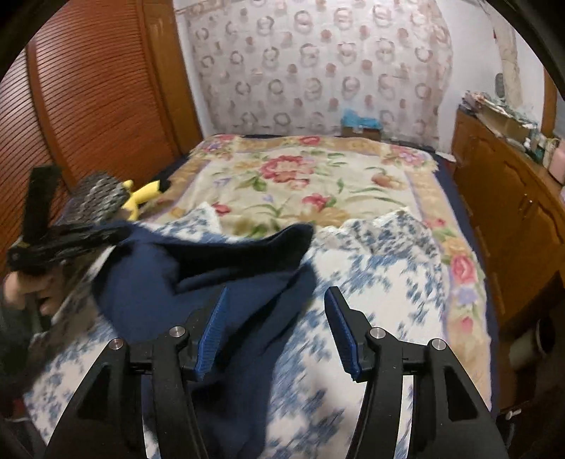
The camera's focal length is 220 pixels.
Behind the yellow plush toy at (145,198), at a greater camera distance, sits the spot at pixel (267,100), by 0.955 meters.
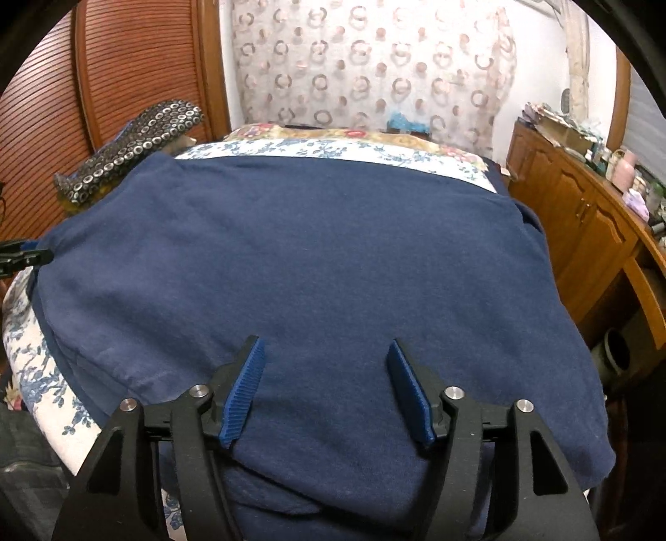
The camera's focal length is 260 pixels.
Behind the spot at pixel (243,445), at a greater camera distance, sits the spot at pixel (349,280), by 0.062 meters.
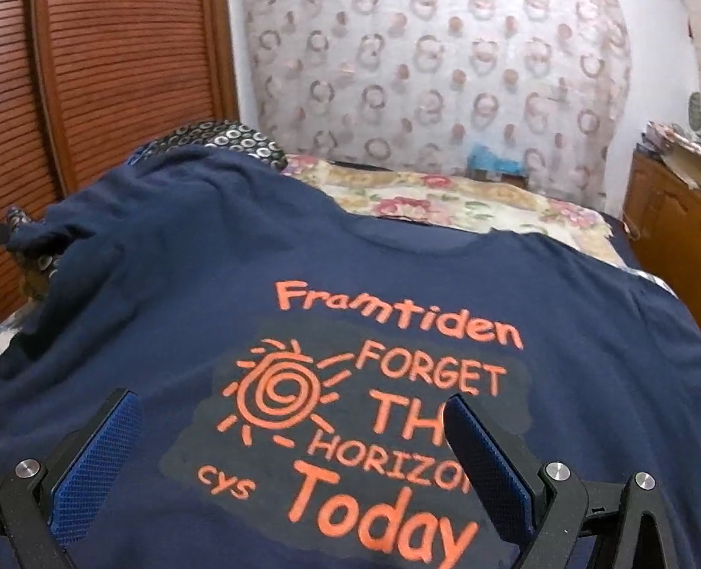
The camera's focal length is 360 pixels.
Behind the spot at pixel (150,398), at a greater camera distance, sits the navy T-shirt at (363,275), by 0.115 meters.
